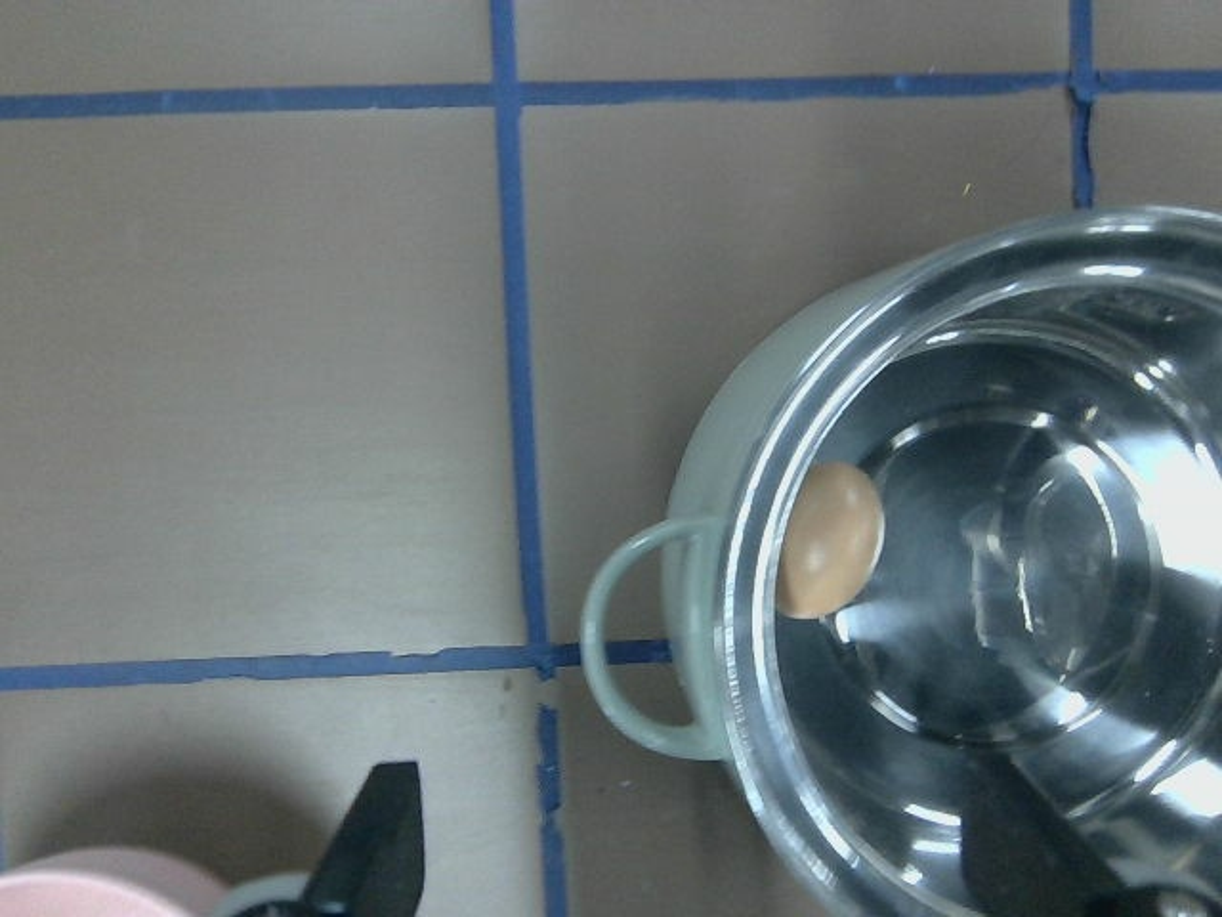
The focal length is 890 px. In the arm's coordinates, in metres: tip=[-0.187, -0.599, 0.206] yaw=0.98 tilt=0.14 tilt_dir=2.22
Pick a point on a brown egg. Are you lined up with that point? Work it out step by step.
Brown egg: at (833, 535)
Spot straight below the gripper: (626, 608)
Error right in the image ~ 0.068 m
Error up in the image ~ 0.035 m
Image right, in the arm's axes = (cos(yaw), sin(yaw)) = (cos(0.98), sin(0.98)) = (0.557, 0.830)
Image up, in the arm's axes = (-sin(yaw), cos(yaw)) = (-0.830, 0.557)
Move = error right * image right + error up * image up = 0.068 * (0.557, 0.830) + 0.035 * (-0.830, 0.557) = (0.009, 0.076) m
Goal = tip + move = (-0.187, -0.599) + (0.009, 0.076) = (-0.178, -0.523) m
Distance to move = sqrt(0.009**2 + 0.076**2) = 0.077 m
Lined up (within 0.02 m)? 0.077 >= 0.02, so no
